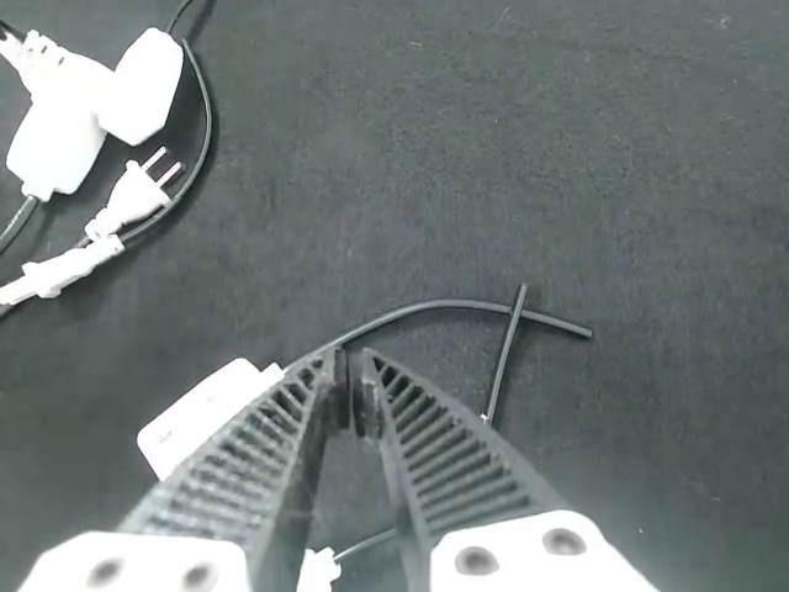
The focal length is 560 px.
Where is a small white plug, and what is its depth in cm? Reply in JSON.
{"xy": [138, 196], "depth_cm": 25.4}
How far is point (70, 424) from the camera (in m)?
0.230
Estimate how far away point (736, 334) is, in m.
0.212
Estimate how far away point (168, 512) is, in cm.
8.7
